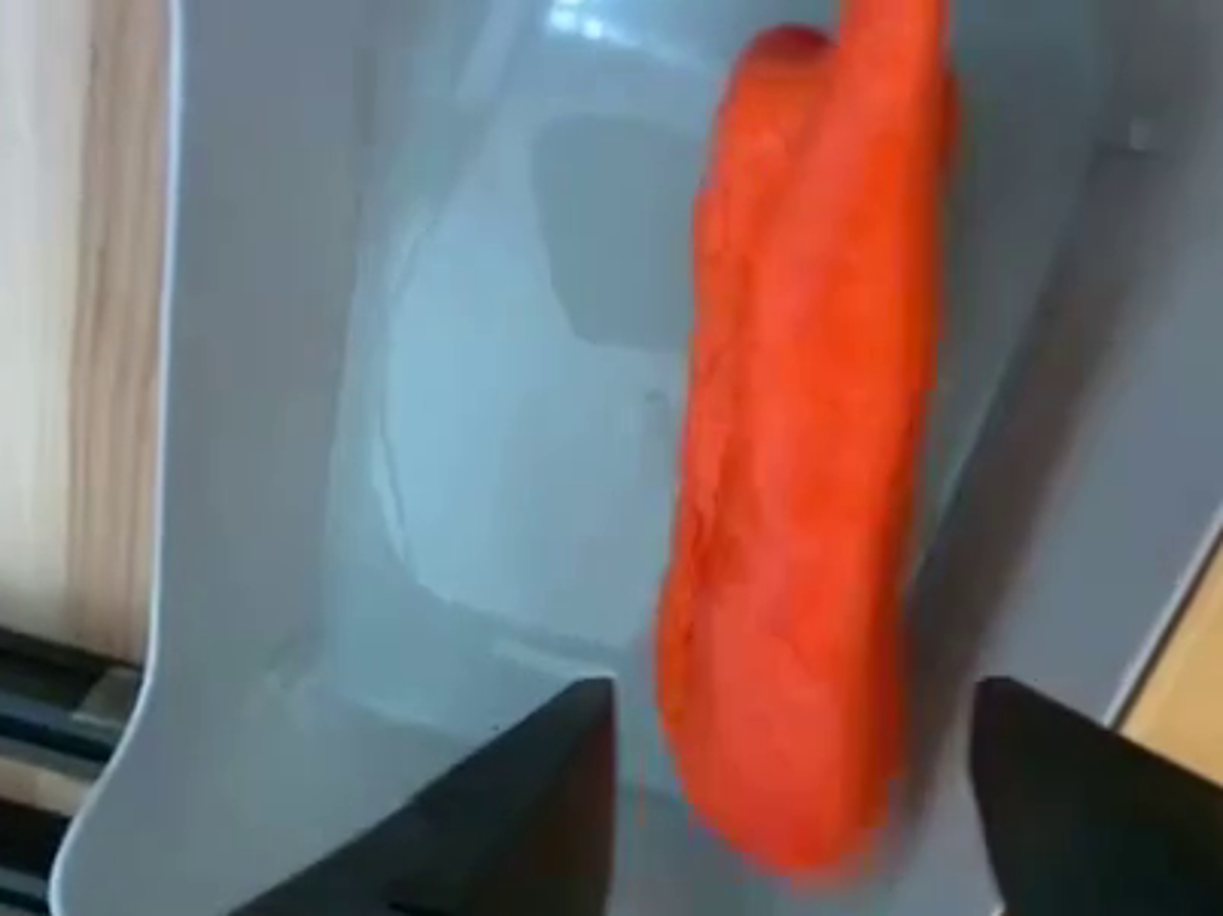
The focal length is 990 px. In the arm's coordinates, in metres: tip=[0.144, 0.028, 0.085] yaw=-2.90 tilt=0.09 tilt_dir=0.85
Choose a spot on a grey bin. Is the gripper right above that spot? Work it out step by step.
Grey bin: pixel (330, 458)
Going straight down, the gripper lands at: (792, 610)
Error right in the image ≈ -0.093 m
Error up in the image ≈ 0.001 m
Image right, in the arm's axes = (cos(yaw), sin(yaw)) = (cos(-2.90), sin(-2.90)) = (-0.971, -0.239)
Image up, in the arm's axes = (-sin(yaw), cos(yaw)) = (0.239, -0.971)
Move = error right × image right + error up × image up = -0.093 × (-0.971, -0.239) + 0.001 × (0.239, -0.971) = (0.091, 0.021) m
New position = tip + move = (0.144, 0.028) + (0.091, 0.021) = (0.235, 0.049) m
Distance to move = √(0.091² + 0.021²) = 0.093 m
Lined up (within 0.02 m)? 0.093 ≥ 0.02, so no
